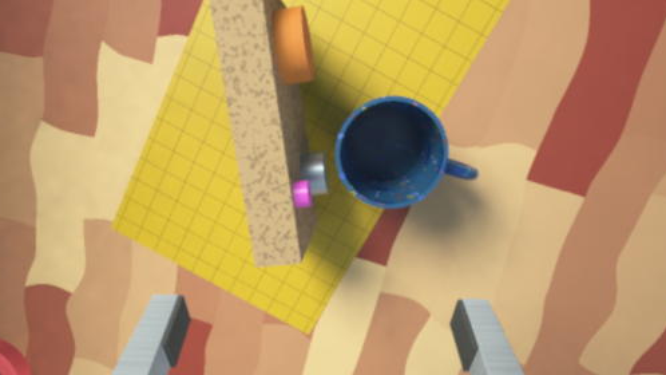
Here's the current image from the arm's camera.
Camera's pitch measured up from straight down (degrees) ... 11
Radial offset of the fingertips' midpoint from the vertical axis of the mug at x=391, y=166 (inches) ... 2.1
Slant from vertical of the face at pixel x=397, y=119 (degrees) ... 90
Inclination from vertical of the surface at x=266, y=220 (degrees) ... 90
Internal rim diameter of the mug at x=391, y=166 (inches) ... 2.9
